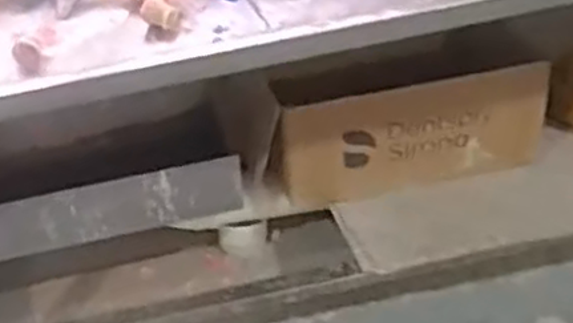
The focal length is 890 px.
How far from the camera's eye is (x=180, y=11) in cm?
127.5

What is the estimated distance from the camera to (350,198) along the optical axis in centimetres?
176.1

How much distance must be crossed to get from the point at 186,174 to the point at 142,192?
0.285 feet

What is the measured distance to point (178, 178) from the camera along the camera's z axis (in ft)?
5.322

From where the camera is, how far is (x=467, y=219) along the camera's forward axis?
66.58 inches

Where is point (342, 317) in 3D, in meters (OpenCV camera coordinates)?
(0.102, 0.296, 1.756)

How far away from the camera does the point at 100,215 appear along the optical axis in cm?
164.6

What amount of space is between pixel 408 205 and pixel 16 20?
2.720 feet

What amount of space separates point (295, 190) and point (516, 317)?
1.488 feet

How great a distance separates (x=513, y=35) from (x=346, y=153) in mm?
365

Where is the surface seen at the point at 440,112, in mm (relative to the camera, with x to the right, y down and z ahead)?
(284, -94, 1721)

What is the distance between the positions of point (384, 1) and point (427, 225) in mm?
547

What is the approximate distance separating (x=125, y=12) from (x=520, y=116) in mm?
829

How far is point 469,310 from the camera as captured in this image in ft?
5.662

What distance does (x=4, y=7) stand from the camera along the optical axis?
1.368m

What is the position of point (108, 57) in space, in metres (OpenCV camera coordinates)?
(-0.253, -0.147, 1.244)

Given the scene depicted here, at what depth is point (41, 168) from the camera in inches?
71.91

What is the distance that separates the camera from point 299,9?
130.0 centimetres
